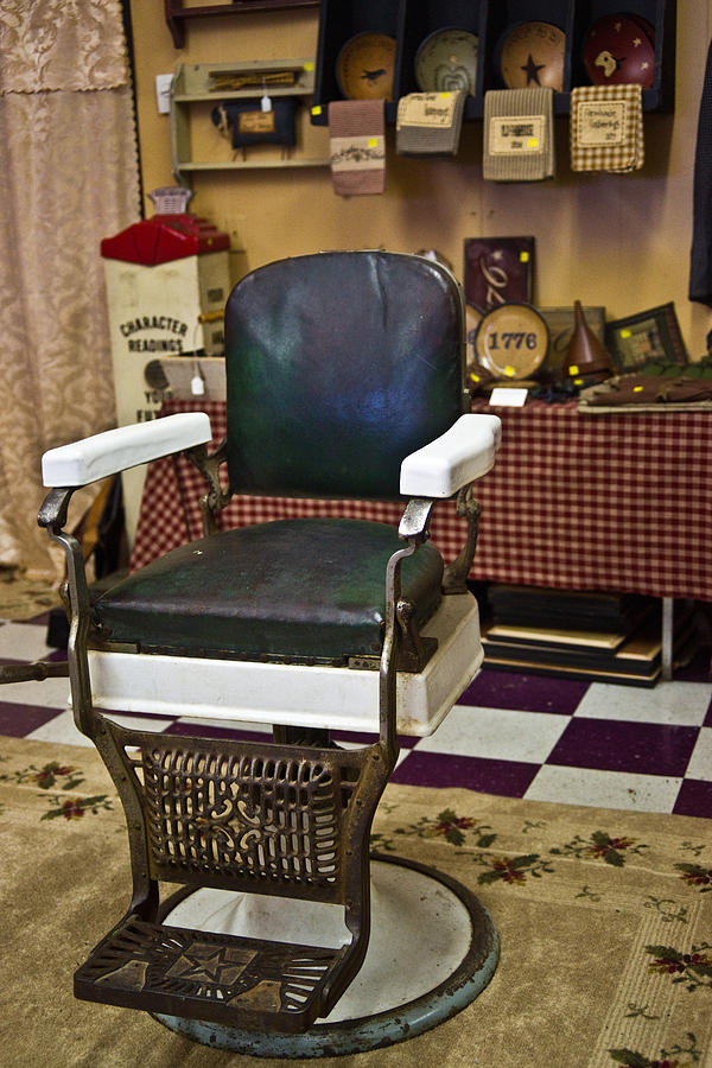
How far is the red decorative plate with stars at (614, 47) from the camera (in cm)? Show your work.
Edges: (618, 14), (618, 85)
Real size ≈ 21.2 cm
Size in the image = 85 - 14 = 71 px
Focal length ≈ 1200 px
Depth = focal length * real size / size in the image = 1200 * 21.2 / 71 = 358.3 cm
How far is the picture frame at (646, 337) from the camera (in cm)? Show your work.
Edges: (608, 351), (680, 331)
Real size ≈ 23.5 cm
Size in the image = sqrt((680 - 608)^2 + (351 - 331)^2) = 75 px
Depth = focal length * real size / size in the image = 1200 * 23.5 / 75 = 376.0 cm
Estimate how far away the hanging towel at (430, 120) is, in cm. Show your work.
Edges: (395, 123), (462, 123)
Real size ≈ 19.6 cm
Size in the image = 462 - 395 = 67 px
Depth = focal length * real size / size in the image = 1200 * 19.6 / 67 = 351.0 cm
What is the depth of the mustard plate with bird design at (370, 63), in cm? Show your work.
Edges: (366, 33), (366, 100)
Real size ≈ 21.3 cm
Size in the image = 100 - 33 = 67 px
Depth = focal length * real size / size in the image = 1200 * 21.3 / 67 = 381.5 cm
